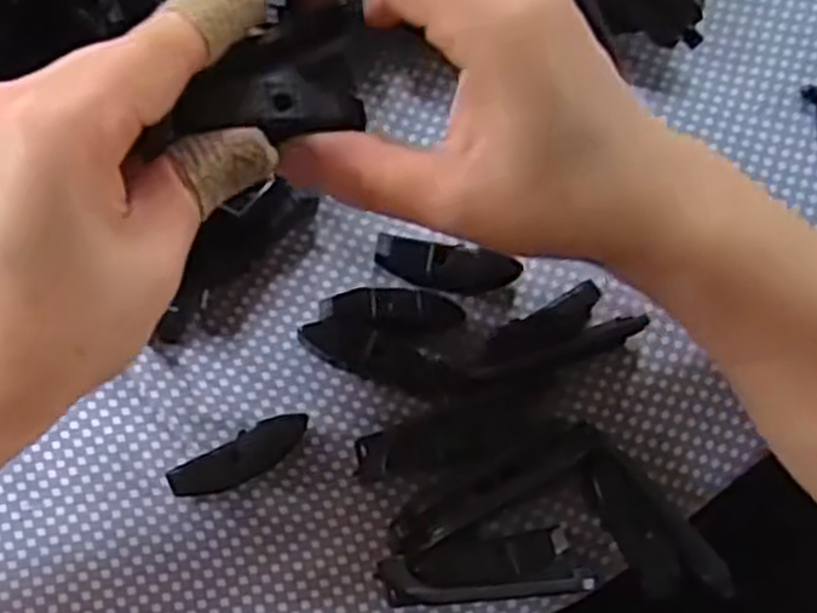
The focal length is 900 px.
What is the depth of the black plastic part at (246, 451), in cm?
31.3
